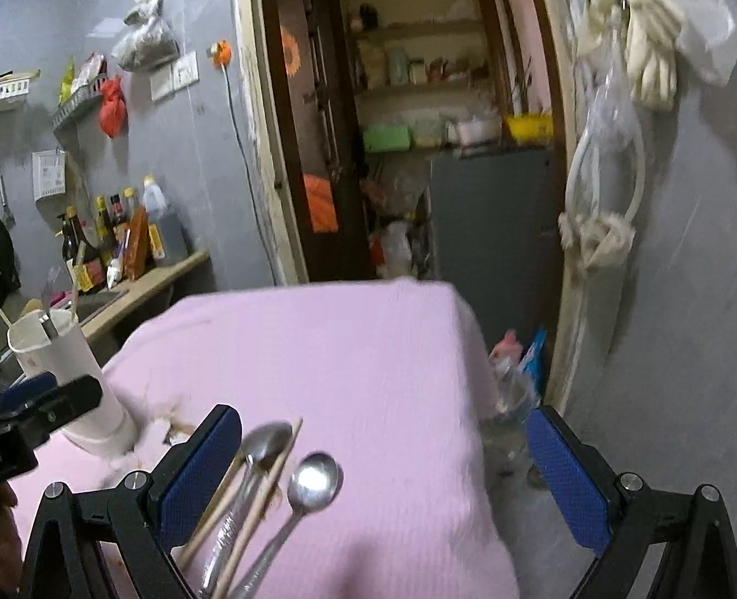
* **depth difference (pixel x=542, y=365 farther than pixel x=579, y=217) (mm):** 436
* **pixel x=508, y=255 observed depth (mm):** 1068
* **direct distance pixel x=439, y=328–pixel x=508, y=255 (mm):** 832
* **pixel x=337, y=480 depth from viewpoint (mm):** 199
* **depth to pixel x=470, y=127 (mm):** 1181
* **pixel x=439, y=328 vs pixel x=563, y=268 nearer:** pixel x=439, y=328
